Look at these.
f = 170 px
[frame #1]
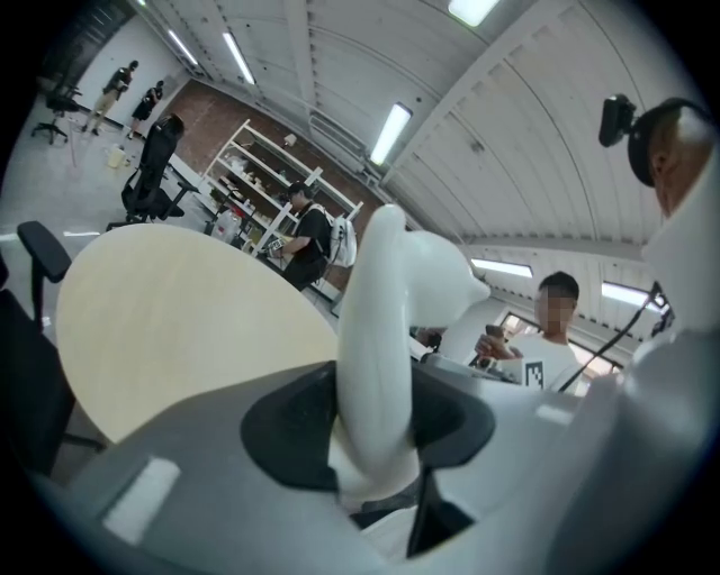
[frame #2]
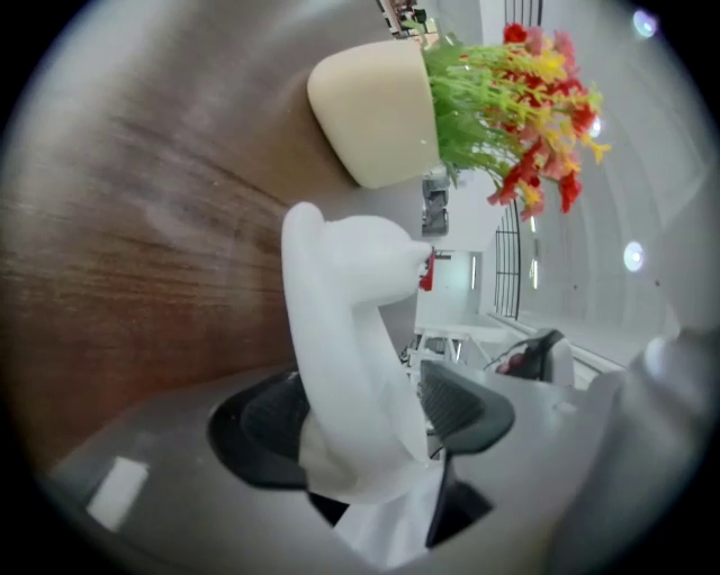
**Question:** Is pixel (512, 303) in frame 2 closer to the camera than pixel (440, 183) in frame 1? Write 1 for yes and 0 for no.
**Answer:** 0

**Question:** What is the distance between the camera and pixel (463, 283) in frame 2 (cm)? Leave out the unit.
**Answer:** 551

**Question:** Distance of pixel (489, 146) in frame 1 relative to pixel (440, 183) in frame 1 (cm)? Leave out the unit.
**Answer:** 107

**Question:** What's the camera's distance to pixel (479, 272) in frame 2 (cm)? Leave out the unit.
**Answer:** 524

